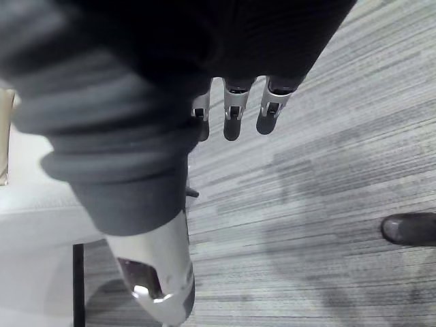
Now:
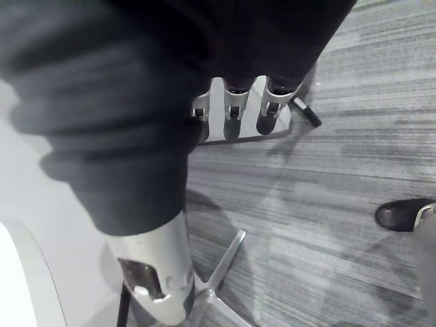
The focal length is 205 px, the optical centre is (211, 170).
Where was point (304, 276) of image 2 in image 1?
out of view
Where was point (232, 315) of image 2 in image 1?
out of view
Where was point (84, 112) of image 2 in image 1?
on the gripper
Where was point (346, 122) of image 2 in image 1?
[218, 191]
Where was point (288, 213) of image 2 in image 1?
[204, 278]
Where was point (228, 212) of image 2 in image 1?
hidden
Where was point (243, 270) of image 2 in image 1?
out of view
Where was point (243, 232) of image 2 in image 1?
hidden
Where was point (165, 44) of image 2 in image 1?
on the gripper
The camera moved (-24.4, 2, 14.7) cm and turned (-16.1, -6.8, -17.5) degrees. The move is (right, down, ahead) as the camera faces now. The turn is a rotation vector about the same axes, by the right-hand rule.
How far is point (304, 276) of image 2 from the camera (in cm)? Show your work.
Match in image 1: out of view, so can't triangulate
Depth ≈ 56.5 cm
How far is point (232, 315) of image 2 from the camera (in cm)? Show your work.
Match in image 1: out of view, so can't triangulate
Depth ≈ 62.3 cm
